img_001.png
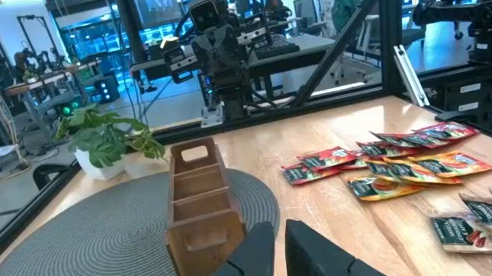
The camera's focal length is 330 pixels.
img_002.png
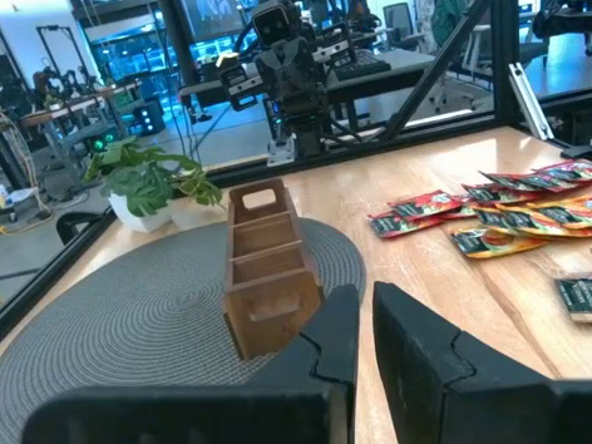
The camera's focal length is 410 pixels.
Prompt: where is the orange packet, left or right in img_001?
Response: Right

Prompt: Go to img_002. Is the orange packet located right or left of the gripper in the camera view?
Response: Right

